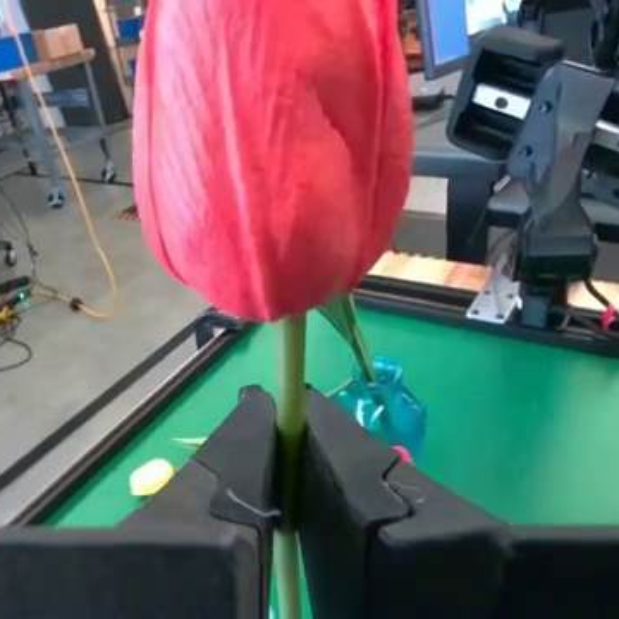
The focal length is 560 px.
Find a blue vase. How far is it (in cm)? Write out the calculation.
Position in the image: (379, 403)
Edge pixels: (355, 370), (423, 438)
Size in the image = √((423 - 355)² + (438 - 370)²) = 96 px
Real size ≈ 8.9 cm
Depth = focal length · real size / size in the image = 560 · 8.9 / 96 = 51.9 cm
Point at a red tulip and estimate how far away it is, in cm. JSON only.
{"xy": [270, 129], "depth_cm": 7.2}
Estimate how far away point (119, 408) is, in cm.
210.6
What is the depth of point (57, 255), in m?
3.456
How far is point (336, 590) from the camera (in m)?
0.071
